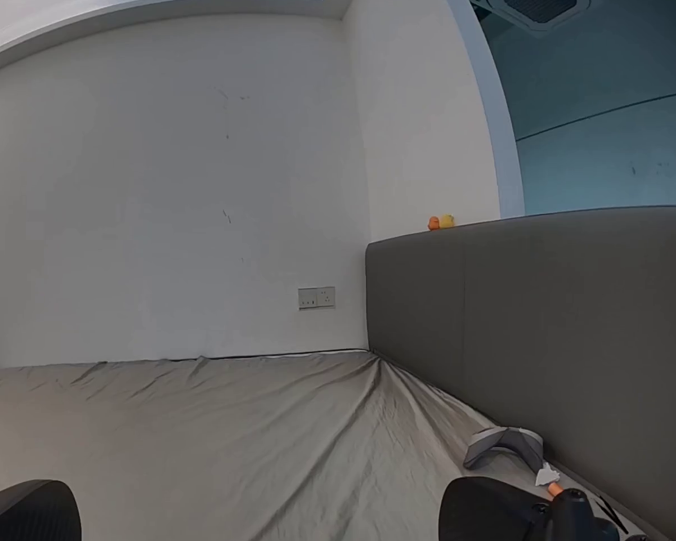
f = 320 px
how far point (x=371, y=414) from point (x=85, y=284)
(in millimeters) Use a full sentence.
Taking depth into account, point (x=371, y=414) and point (x=85, y=284) are 1347 mm apart.
am i right that point (x=184, y=208) is further from camera than point (x=44, y=450)
Answer yes or no.
yes
distance from camera to point (x=85, y=284)? (in millimeters) Use a full sentence.
The estimated depth of point (x=85, y=284) from the camera is 1151 mm.
Out of point (x=254, y=61) and point (x=399, y=446), which is closer in? Use a full sentence.
Between point (x=254, y=61) and point (x=399, y=446), the one closer to the camera is point (x=399, y=446).
Straight-line distance, point (x=191, y=131) to point (x=254, y=61)? (in millimeters) Use a full sentence.
Measured in 3D, the distance from point (x=191, y=131) to point (x=254, y=61) is 518 mm.
Estimate, in the real 3D scene, the distance from point (x=399, y=446) to point (x=44, y=450). (in millimeters) Use a full sentence.
The distance from point (x=399, y=446) to point (x=44, y=450) is 872 mm.
Given point (x=191, y=131) and point (x=371, y=414), return the one closer to the camera. Use a full sentence.
Of point (x=191, y=131) and point (x=371, y=414), the one in front from the camera's view is point (x=371, y=414).
